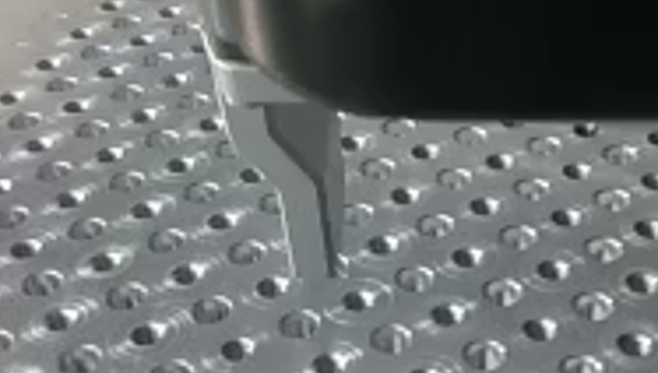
Relative to the camera, the point at 103,146 sits at a depth of 291 millimeters.
Weighing the point at 121,265 against the point at 40,114 for camera distance, the nearer is the point at 121,265.
The point at 599,346 is at a depth of 216 millimeters.
Relative to the camera, the point at 561,304 sits at a depth of 227 millimeters.
